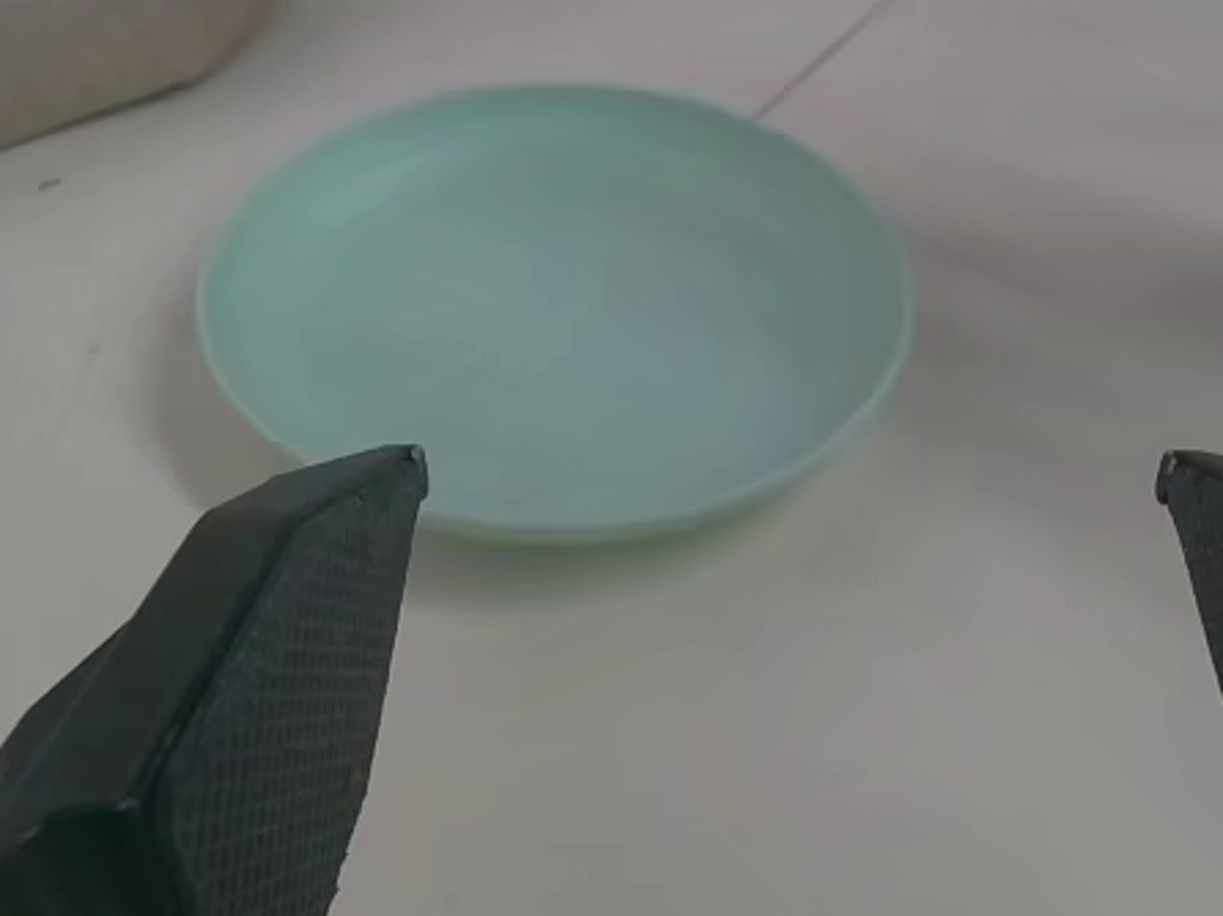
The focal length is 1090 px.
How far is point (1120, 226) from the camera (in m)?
0.403
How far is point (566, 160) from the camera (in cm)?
40.0
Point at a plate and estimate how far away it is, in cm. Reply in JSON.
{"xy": [555, 303], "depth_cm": 34.8}
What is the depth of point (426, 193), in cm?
38.3
